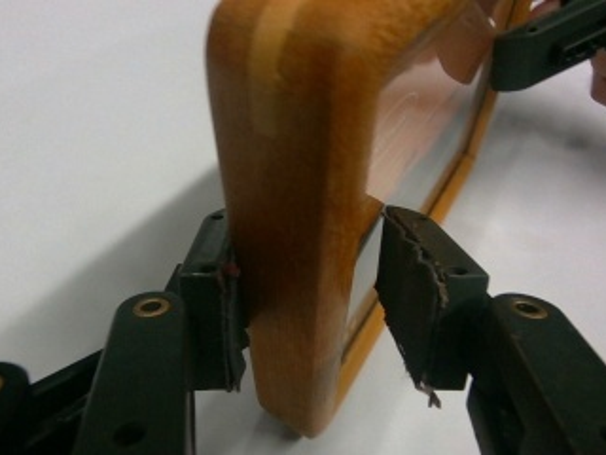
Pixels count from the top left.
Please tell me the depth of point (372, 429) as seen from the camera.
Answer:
13.9 centimeters
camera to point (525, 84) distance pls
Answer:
16.5 centimeters
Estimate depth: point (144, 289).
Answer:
14.7 centimeters
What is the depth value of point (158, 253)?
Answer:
15.7 centimeters
